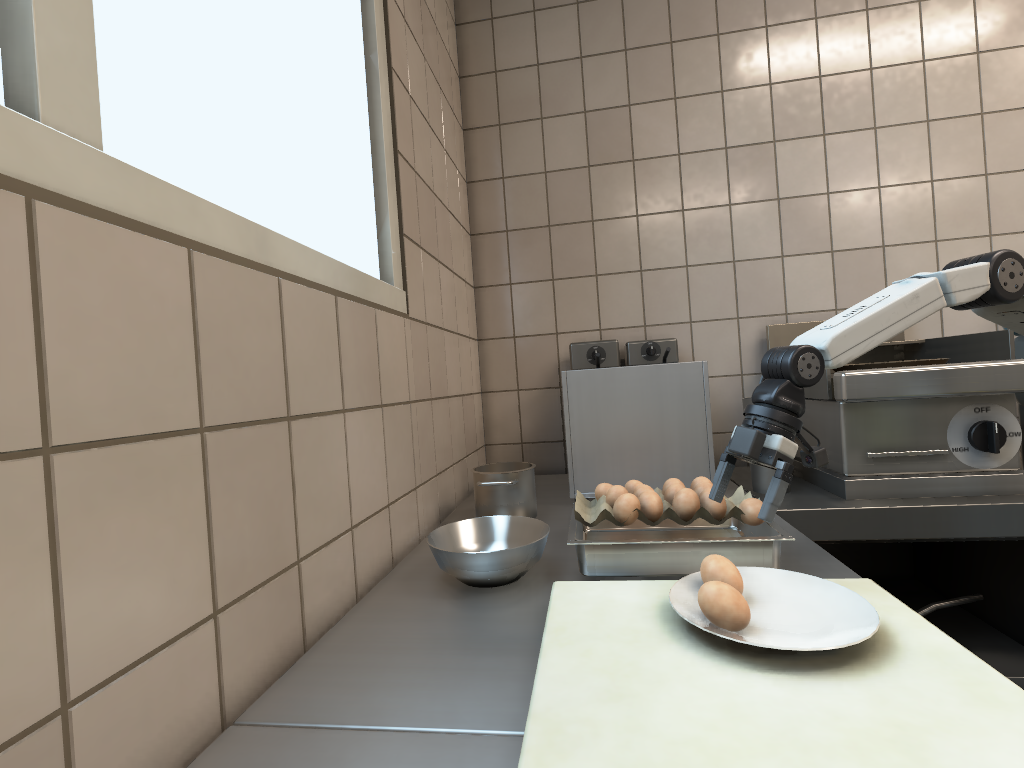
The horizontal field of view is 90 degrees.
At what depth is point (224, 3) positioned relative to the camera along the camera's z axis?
62.7cm

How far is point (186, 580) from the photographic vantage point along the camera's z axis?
461mm

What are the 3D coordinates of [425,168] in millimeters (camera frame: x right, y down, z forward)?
(-216, -537, 1274)

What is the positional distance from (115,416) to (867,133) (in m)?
1.949

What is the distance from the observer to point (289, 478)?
62.5 cm

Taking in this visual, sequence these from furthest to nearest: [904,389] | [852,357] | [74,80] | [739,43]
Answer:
1. [739,43]
2. [904,389]
3. [852,357]
4. [74,80]

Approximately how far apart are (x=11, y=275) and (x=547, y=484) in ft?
4.331

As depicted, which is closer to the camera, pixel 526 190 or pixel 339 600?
pixel 339 600

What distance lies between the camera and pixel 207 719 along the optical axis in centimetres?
47.3

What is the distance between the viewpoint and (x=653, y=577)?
0.775 m

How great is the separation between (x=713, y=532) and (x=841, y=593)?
40.2 cm

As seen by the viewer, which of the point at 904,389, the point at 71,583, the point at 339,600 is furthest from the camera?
the point at 904,389

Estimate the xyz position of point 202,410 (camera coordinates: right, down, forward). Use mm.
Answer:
(-300, 26, 495)

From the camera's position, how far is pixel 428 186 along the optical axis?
1293 millimetres

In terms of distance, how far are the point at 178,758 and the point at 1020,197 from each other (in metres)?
2.213

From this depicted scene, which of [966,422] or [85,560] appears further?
[966,422]

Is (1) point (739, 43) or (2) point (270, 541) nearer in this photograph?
(2) point (270, 541)

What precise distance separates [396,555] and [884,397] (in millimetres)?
1051

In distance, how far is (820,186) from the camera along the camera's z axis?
1558mm

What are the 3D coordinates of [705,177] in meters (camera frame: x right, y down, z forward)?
(0.609, -0.650, 1.609)

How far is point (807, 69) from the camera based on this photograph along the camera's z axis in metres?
1.560

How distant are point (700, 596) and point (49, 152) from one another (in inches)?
26.64

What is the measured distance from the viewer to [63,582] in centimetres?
35.6
